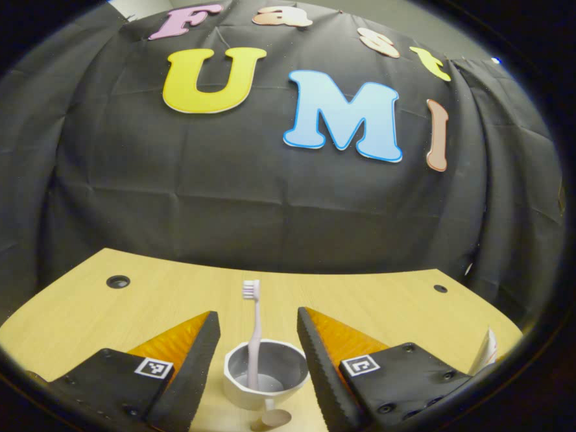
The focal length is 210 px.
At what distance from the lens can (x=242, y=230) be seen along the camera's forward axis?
561mm

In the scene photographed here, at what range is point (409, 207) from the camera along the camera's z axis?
2.185ft

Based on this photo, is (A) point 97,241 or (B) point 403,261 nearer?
(A) point 97,241

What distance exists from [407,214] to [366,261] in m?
0.241

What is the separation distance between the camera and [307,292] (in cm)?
40.1

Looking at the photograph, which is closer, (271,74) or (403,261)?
(271,74)

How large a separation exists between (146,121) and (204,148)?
219 mm

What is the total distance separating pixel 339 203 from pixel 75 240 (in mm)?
917

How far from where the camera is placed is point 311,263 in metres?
0.624

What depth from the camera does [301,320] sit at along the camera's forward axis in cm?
11.5

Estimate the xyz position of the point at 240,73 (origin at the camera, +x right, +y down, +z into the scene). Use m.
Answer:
(-0.120, -0.493, 0.480)

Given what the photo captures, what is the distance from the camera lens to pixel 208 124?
489mm

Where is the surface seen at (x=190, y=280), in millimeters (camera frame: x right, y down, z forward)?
(-190, 148, 361)

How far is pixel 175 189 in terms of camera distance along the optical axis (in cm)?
50.0

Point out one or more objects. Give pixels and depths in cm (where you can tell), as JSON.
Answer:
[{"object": "toothbrush", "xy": [253, 342]}, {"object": "cup", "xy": [265, 372]}, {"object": "bench", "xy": [368, 303], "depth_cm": 36.9}]

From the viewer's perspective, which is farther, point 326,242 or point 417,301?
point 326,242

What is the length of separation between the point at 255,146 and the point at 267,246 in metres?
0.319

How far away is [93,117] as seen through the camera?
378mm
